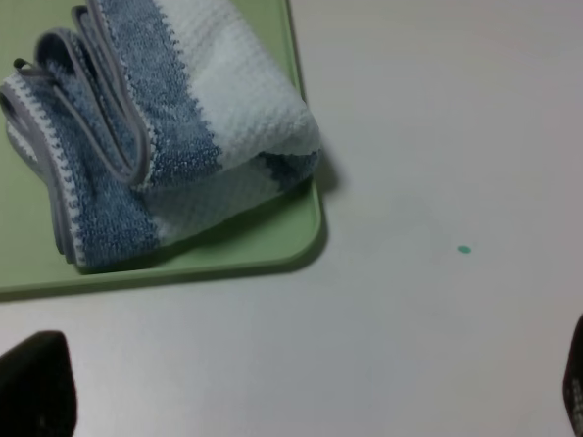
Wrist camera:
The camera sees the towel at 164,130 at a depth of 34 cm.
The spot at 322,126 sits 45 cm from the camera.
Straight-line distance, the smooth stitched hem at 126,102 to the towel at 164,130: 4 cm.
